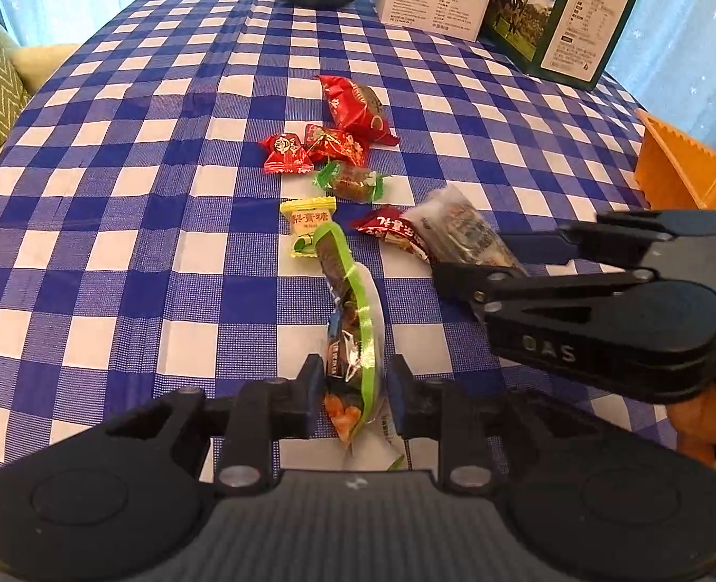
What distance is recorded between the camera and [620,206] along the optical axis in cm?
29.7

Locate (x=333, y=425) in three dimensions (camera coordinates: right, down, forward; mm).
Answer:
(-9, 53, 150)

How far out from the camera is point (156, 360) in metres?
0.163

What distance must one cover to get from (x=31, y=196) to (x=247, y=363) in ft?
0.629

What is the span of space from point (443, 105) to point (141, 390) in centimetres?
31.4

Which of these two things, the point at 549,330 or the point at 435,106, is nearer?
the point at 549,330

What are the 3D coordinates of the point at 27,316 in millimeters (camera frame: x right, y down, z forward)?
(-176, 17, 155)

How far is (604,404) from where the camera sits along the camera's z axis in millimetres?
191

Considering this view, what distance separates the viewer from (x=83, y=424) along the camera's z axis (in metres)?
0.139

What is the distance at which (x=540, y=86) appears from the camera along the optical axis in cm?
38.6

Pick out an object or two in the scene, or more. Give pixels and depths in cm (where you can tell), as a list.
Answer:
- green-wrapped candy (350,178): 22.8 cm
- blue-and-white checked tablecloth (144,208): 20.5 cm
- green-edged snack pack (353,314): 15.5 cm
- orange tray (693,181)
- yellow candy (308,224): 21.3 cm

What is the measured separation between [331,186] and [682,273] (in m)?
0.189

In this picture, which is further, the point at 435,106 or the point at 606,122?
the point at 606,122

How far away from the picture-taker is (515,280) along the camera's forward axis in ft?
0.486

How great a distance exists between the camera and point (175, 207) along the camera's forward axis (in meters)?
0.210

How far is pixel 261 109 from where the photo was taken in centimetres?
26.9

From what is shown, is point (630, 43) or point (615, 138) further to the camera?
point (630, 43)

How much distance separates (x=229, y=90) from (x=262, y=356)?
0.222 m
